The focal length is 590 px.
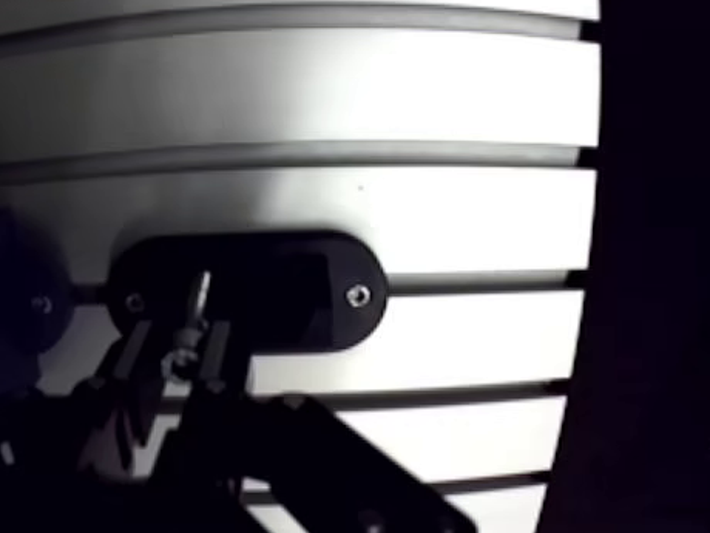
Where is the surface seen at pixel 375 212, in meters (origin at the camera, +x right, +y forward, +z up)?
(0.008, 0.217, 0.020)

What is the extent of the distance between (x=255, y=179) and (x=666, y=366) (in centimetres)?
138.5

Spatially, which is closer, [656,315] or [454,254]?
[454,254]

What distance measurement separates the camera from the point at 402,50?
200 mm

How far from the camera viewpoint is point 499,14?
0.675 feet

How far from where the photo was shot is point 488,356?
0.239 metres

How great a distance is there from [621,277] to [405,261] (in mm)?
1145

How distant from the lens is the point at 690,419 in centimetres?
136.5

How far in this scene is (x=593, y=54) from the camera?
20.6cm

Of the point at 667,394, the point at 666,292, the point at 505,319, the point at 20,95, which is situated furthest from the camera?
the point at 667,394

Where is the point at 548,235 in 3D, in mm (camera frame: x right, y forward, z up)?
(77, 226, 12)

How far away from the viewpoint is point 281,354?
22.9cm

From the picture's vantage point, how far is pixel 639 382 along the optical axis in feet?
4.290

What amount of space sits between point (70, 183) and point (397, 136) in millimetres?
122

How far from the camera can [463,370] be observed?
0.240 m

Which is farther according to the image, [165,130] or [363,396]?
[363,396]

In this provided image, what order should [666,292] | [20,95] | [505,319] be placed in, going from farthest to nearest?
[666,292] > [505,319] > [20,95]

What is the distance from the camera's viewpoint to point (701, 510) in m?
1.492

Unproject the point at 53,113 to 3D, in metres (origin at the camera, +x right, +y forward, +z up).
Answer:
(-0.109, 0.191, 0.057)

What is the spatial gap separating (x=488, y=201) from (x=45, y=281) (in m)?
0.170

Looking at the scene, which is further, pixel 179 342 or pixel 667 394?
pixel 667 394

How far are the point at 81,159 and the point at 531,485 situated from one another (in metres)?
0.248

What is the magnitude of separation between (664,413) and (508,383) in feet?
4.486
